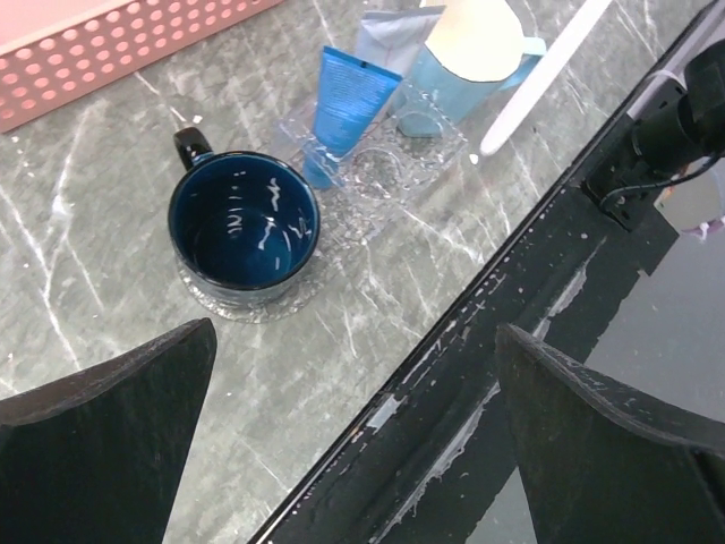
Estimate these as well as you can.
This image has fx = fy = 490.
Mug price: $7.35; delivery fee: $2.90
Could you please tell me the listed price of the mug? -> $7.35
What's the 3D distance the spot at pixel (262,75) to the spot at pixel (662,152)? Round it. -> approximately 38 cm
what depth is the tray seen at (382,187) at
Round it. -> approximately 42 cm
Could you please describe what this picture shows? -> A gripper with two dark fingers is held above a grey marble-patterned surface with a mug, a clear plastic holder containing tubes, a light blue cup-like item, a long white object and part of a perforated basket.
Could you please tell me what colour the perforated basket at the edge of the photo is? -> The perforated basket is pink.
